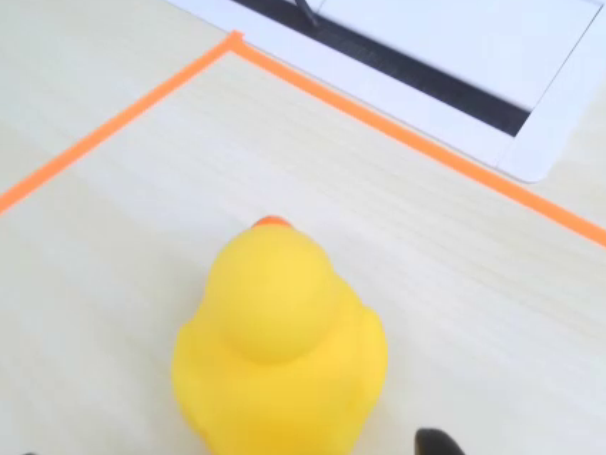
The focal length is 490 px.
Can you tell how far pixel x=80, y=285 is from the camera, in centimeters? Approximately 22.2 cm.
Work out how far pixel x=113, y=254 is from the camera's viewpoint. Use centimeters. The depth is 23.3 cm.
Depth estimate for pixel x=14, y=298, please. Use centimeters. It's about 21.9 cm away.
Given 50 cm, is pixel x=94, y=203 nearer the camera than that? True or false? True
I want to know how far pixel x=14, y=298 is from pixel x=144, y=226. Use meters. I get 0.063 m.
